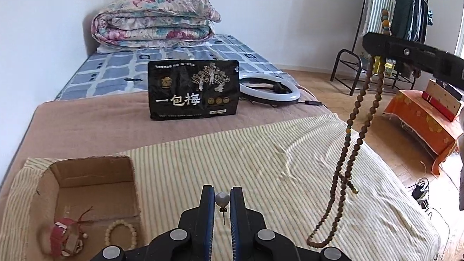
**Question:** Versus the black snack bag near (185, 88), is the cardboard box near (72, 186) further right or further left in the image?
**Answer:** left

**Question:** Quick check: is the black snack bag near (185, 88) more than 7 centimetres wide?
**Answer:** yes

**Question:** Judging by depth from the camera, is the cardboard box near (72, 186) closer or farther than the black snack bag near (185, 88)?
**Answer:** closer

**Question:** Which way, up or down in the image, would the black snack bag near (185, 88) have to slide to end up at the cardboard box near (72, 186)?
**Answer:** down

